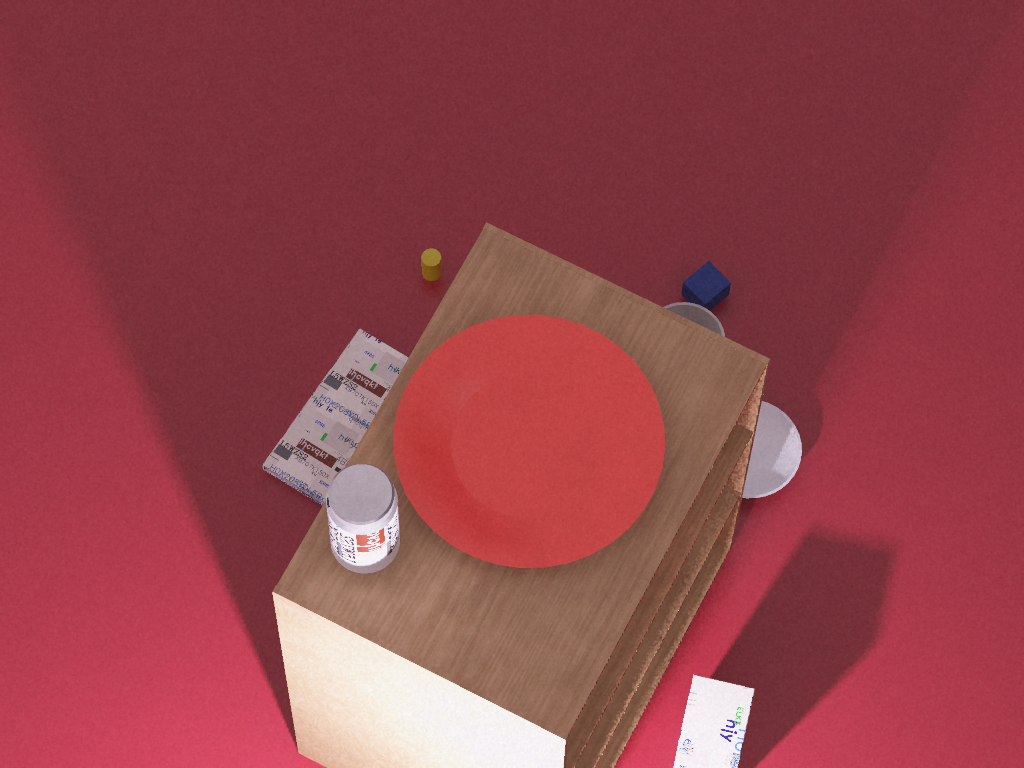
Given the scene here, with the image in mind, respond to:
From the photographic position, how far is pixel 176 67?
3.94 meters

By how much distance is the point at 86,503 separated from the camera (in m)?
3.75

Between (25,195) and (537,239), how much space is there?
0.56 meters

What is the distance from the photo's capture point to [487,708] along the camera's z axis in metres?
3.16

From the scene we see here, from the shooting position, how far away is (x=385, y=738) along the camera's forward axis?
342.3cm

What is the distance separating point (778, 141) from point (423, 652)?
99.1 centimetres

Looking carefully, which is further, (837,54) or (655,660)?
(837,54)

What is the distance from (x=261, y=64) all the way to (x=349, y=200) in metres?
0.19

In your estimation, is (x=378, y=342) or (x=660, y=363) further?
(x=378, y=342)

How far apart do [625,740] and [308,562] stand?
59.4 centimetres

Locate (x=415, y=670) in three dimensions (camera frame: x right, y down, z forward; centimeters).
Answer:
(-8.6, 25.5, 316.3)

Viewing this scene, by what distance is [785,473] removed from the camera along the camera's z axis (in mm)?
3753

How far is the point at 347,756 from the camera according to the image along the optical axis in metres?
3.56

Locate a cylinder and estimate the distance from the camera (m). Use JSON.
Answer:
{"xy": [431, 264], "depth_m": 3.812}

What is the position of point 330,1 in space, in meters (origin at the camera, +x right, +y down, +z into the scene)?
(-0.203, -0.429, 3.976)

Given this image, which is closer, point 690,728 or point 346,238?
point 690,728

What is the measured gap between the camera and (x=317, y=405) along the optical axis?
3.78 m

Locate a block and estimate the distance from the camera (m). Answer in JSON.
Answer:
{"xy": [706, 287], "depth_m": 3.813}

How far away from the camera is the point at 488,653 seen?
3.15 metres
